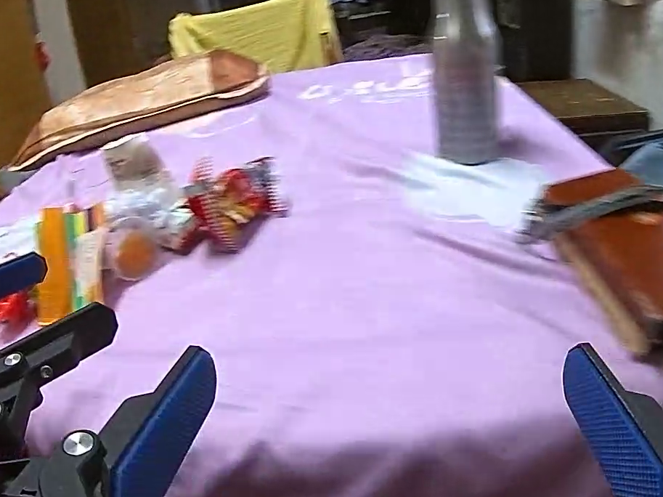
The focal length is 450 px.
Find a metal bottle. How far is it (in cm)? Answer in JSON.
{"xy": [463, 34], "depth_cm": 41.5}
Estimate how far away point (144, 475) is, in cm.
6.7
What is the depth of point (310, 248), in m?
0.367
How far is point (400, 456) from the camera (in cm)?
19.8
